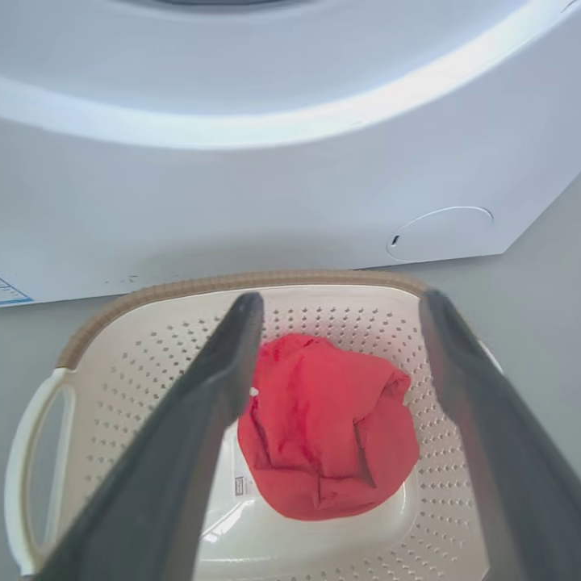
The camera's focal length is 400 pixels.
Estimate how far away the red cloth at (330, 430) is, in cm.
32.9
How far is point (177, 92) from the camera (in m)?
0.246
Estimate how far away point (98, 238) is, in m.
0.331
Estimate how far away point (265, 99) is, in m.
0.261
